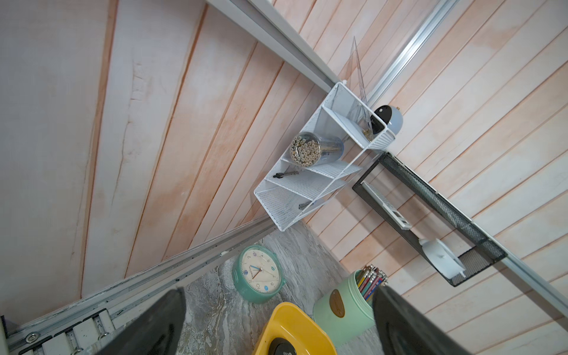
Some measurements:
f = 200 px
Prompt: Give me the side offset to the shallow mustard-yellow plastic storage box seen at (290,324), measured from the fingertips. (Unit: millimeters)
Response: 27 millimeters to the right

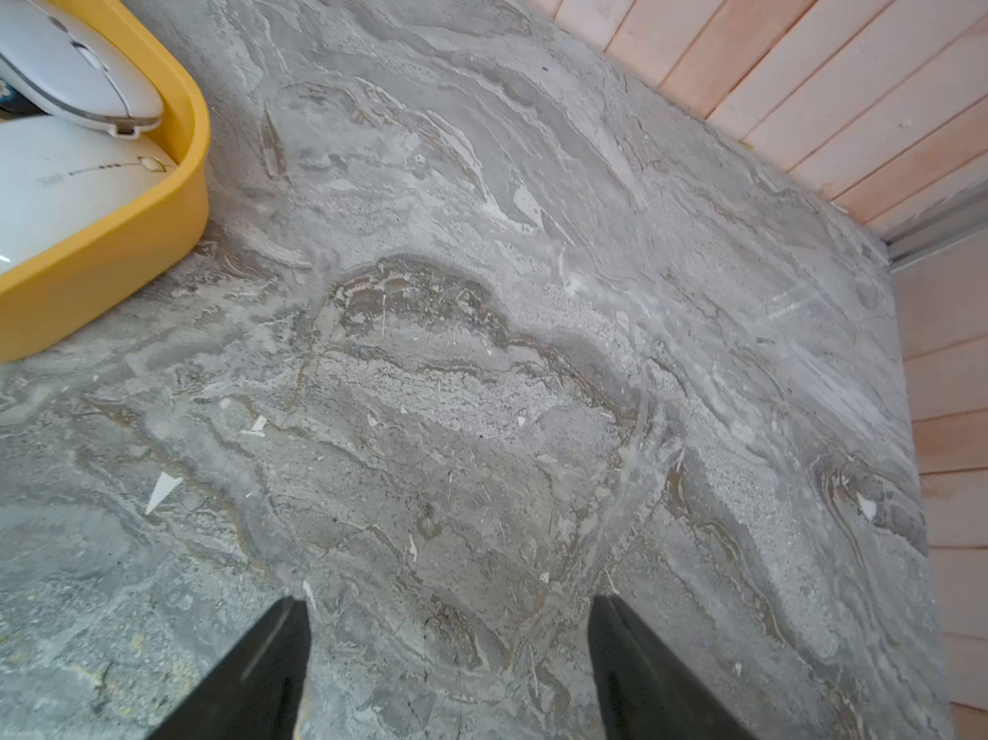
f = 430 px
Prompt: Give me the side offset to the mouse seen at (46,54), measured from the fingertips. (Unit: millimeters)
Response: 173 millimeters to the left

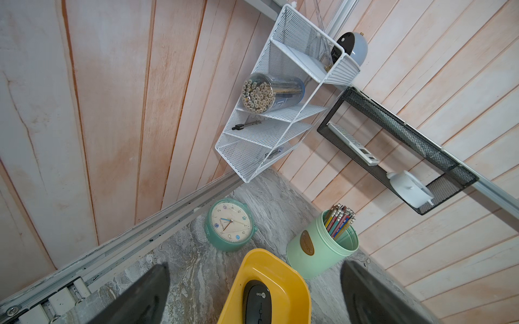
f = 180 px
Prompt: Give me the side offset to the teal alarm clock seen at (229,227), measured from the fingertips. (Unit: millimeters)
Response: 60 millimeters to the left

